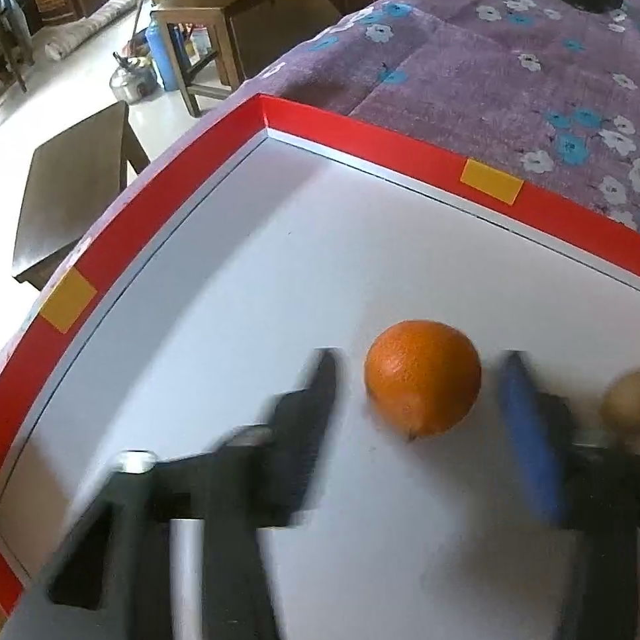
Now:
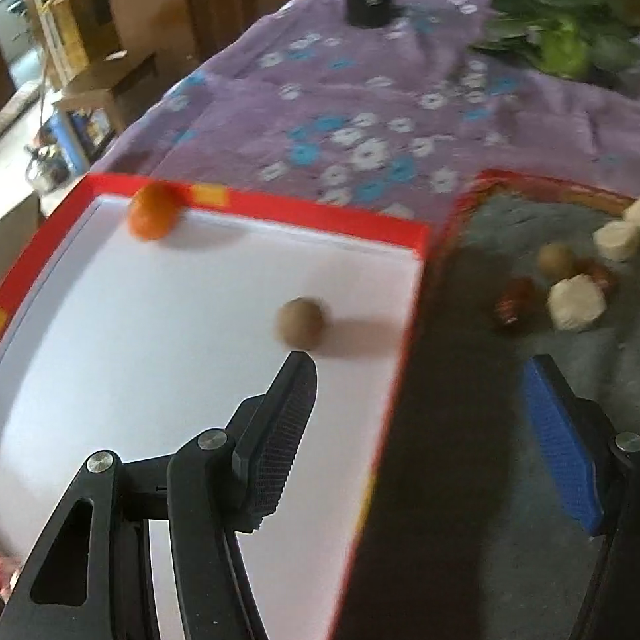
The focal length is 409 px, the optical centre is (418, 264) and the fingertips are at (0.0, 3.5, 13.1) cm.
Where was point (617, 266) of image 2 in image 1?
out of view
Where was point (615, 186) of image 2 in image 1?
out of view
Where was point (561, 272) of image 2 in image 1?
out of view
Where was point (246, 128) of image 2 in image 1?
[482, 91]
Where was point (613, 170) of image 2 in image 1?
out of view
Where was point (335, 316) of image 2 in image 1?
out of view
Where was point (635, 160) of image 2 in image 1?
out of view
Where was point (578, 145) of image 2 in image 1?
out of view
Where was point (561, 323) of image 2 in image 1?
out of view
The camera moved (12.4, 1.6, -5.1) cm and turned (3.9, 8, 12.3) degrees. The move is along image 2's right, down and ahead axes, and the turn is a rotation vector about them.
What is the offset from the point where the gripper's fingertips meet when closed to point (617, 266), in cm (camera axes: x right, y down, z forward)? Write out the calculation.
Same point in image 1: out of view, so can't triangulate
Depth ≈ 22.6 cm
Right of the camera ≈ 12.0 cm
Down from the camera ≈ 0.1 cm
From the fingertips = (right, down, depth) - fingertips = (12.0, 0.1, 22.6) - (0.0, 3.5, 13.1) = (12.0, -3.4, 9.5) cm
Would closing now pinch that exact spot? no
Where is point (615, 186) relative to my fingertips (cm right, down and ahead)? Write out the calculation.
Same point in image 1: out of view, so can't triangulate
Depth ≈ 26.8 cm
Right of the camera ≈ 14.3 cm
Down from the camera ≈ -5.7 cm
From the fingertips = (right, down, depth) - fingertips = (14.3, -5.7, 26.8) - (0.0, 3.5, 13.1) = (14.3, -9.2, 13.7) cm
Would closing now pinch that exact spot? no
